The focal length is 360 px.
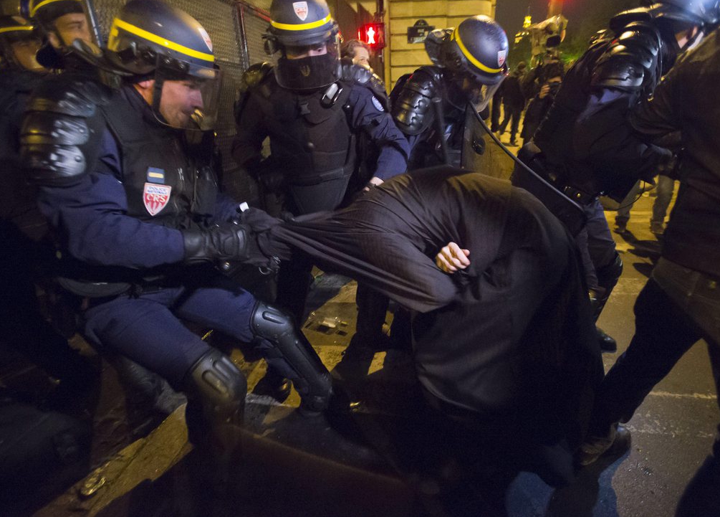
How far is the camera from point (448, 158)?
105 inches

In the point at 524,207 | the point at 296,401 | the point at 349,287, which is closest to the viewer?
the point at 524,207

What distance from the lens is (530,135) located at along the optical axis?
6.77 meters

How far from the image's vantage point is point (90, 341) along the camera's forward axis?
1702 millimetres

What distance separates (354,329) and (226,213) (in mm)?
1552

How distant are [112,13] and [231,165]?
5.49 feet

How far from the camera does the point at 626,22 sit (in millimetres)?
2085

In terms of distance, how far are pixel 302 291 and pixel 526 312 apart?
1877 mm

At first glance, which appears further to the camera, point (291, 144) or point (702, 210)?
point (291, 144)

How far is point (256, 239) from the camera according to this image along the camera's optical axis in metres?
1.57

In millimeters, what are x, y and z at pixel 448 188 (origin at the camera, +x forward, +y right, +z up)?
(1380, 335, 267)

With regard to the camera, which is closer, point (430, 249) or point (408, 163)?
point (430, 249)

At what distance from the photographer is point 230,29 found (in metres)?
4.02

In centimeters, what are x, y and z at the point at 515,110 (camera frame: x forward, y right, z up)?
(943, 404, 383)

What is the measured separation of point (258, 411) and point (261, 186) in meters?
1.66

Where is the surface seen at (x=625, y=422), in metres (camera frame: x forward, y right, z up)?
(1.74, 1.28, -0.79)

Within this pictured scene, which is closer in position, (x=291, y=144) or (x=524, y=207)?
(x=524, y=207)

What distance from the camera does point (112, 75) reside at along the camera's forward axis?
1.49 meters

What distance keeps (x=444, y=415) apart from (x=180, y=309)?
1.36 m

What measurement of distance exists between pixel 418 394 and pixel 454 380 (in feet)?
2.43

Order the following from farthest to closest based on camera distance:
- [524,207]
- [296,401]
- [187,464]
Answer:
1. [296,401]
2. [187,464]
3. [524,207]

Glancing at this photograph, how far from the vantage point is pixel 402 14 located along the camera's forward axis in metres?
10.2

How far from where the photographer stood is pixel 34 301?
2.28 meters
